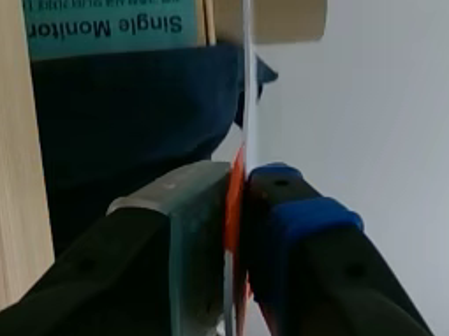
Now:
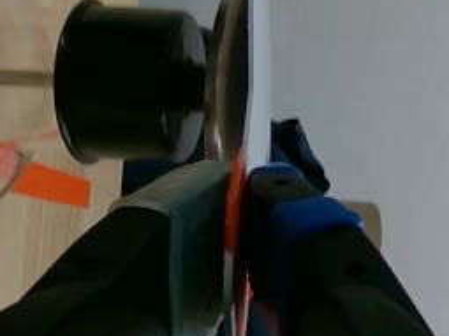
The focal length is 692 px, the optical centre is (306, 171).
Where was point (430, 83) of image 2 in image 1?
out of view
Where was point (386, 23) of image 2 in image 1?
out of view
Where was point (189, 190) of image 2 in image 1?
on the gripper
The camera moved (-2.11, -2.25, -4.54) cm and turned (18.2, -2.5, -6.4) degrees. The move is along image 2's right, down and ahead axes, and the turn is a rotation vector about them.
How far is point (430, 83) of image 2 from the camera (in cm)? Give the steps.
In image 1: out of view, so can't triangulate
Depth: about 111.6 cm
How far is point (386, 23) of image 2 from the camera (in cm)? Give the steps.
In image 1: out of view, so can't triangulate
Depth: about 107.6 cm
